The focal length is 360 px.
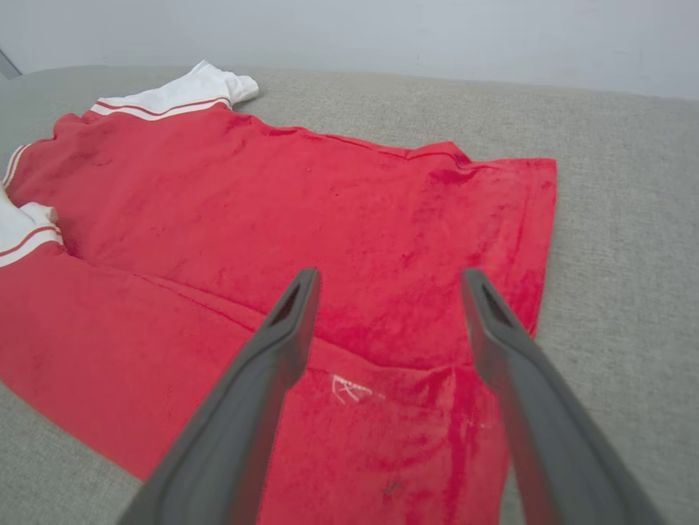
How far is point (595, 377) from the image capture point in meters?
0.150

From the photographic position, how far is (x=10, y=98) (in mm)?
481

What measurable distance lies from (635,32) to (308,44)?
0.428 meters

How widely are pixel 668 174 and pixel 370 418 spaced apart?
0.244m

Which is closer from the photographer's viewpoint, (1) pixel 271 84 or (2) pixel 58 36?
(1) pixel 271 84

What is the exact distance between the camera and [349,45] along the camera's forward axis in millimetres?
510

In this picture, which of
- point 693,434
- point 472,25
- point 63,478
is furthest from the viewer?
point 472,25

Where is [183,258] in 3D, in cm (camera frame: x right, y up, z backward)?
(-10.2, 0.3, -23.2)

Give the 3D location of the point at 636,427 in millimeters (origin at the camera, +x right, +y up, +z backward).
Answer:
(121, -70, -136)

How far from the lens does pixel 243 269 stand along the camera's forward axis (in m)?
0.219

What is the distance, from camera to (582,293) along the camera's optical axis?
0.568ft

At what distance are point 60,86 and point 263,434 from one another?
23.53 inches

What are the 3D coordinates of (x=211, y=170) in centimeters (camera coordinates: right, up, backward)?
(-10.5, 7.0, -28.3)

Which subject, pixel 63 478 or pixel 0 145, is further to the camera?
pixel 0 145

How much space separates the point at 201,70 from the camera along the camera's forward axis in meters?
0.414

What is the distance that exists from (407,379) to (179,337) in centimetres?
12.1

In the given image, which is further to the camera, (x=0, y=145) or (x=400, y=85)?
(x=0, y=145)

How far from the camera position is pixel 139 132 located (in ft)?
1.108

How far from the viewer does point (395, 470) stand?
0.473 feet

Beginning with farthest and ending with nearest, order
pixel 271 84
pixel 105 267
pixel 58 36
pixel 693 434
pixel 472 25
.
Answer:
pixel 58 36
pixel 472 25
pixel 271 84
pixel 105 267
pixel 693 434

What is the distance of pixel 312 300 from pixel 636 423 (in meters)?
0.149

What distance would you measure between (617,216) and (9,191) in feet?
1.528

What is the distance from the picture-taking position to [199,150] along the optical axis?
0.992 feet
